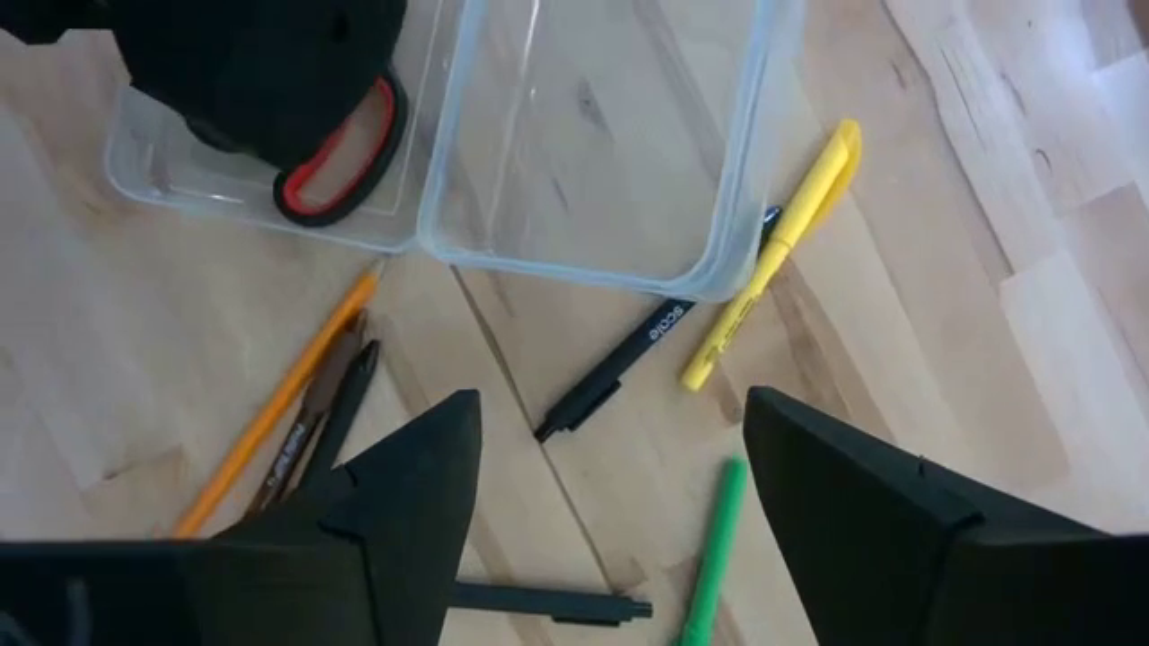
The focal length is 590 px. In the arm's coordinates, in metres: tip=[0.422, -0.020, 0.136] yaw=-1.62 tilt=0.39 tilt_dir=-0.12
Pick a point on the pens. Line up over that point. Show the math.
Pens: at (618, 366)
Where the gripper would land: (584, 374)
Offset right in the image ~ 0.015 m
Offset up in the image ~ 0.004 m
Image right, in the arm's axes = (cos(yaw), sin(yaw)) = (cos(-1.62), sin(-1.62)) = (-0.049, -0.999)
Image up, in the arm's axes = (-sin(yaw), cos(yaw)) = (0.999, -0.049)
Move = offset right * image right + offset up * image up = 0.015 * (-0.049, -0.999) + 0.004 * (0.999, -0.049) = (0.003, -0.015) m
Target = tip + move = (0.422, -0.020) + (0.003, -0.015) = (0.425, -0.035) m
Length of the move = sqrt(0.003**2 + (-0.015)**2) = 0.015 m
Lined up to begin with (within 0.02 m)? 0.015 < 0.02, so yes
